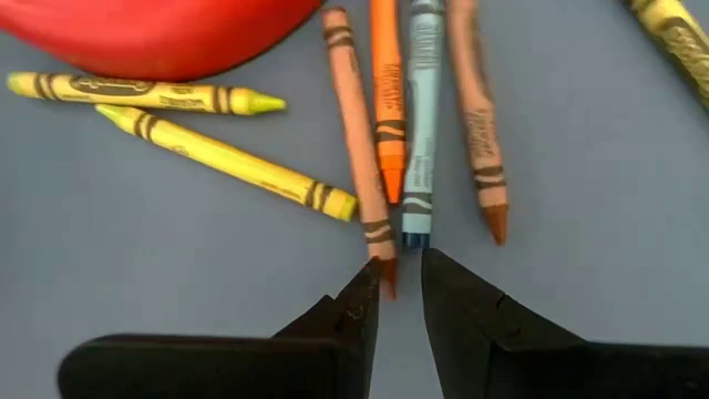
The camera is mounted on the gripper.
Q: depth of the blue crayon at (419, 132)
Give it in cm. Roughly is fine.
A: Roughly 11 cm.
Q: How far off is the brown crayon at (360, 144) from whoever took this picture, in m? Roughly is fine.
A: Roughly 0.11 m from the viewpoint.
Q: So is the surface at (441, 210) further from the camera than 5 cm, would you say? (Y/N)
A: Y
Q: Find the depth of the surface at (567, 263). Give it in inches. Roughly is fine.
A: Its depth is about 4 in.
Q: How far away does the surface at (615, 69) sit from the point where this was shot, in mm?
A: Roughly 109 mm.
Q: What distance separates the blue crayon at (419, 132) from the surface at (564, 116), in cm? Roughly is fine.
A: Around 5 cm.
